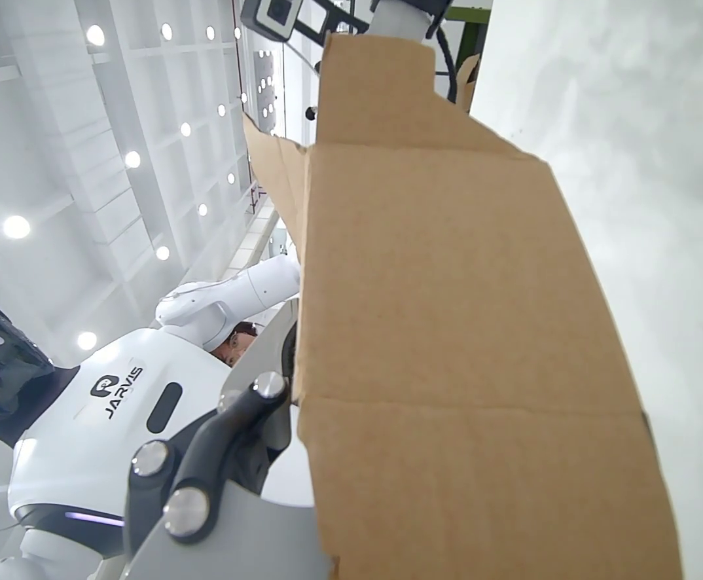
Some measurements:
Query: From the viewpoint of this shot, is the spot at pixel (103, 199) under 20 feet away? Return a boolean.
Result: True
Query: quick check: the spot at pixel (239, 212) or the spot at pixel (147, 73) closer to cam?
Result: spot at pixel (147, 73)
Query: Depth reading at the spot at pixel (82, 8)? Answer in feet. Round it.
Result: 11
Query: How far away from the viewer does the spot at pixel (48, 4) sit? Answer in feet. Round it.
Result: 9
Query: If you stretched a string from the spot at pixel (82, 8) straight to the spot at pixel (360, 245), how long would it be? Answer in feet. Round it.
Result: 20
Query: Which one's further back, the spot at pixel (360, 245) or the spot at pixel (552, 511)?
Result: spot at pixel (360, 245)
